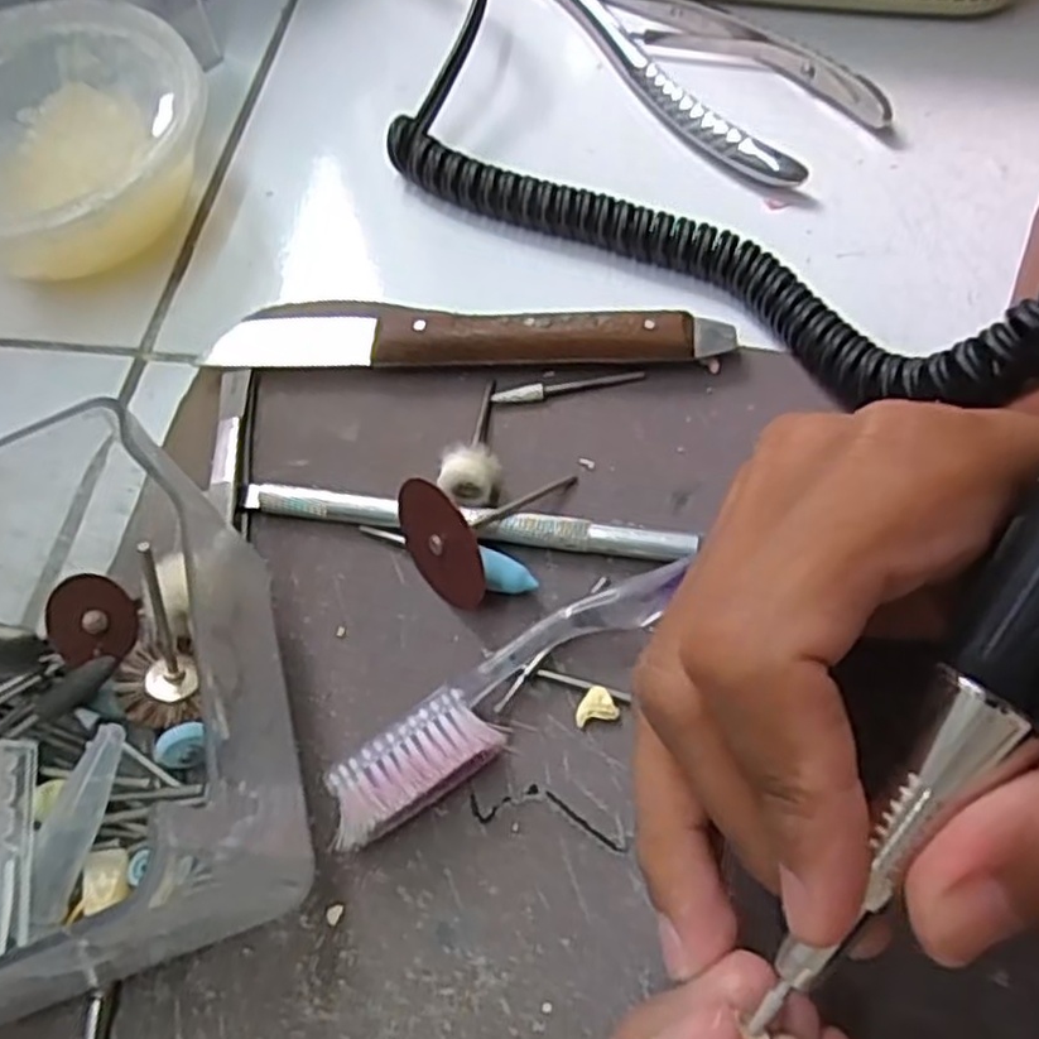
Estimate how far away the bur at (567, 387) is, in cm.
25.6
